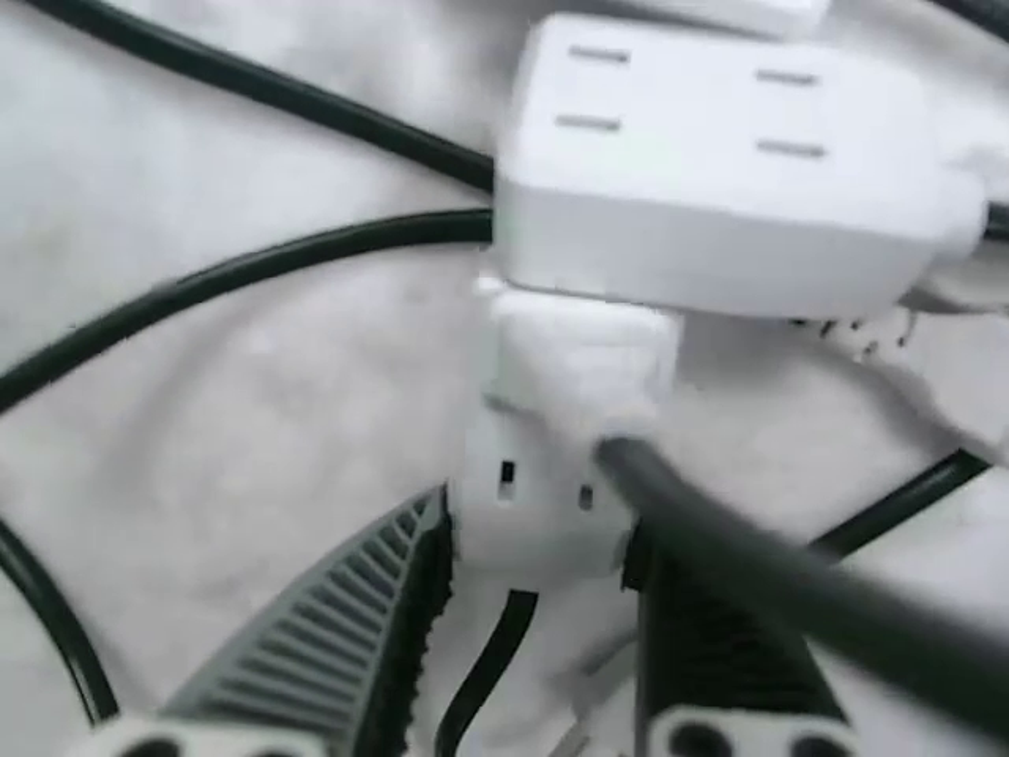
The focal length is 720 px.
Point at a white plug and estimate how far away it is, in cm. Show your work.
Location: (685, 169)
Opposite edges: (501, 145), (985, 209)
Size in pixels = sqrt((985 - 501)**2 + (209 - 145)**2) = 488 px
Physical size ~ 4.7 cm
Depth = focal length * physical size / size in pixels = 720 * 4.7 / 488 = 6.9 cm
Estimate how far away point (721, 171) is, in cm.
6.7
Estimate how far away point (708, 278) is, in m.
0.073
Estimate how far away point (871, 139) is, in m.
0.069
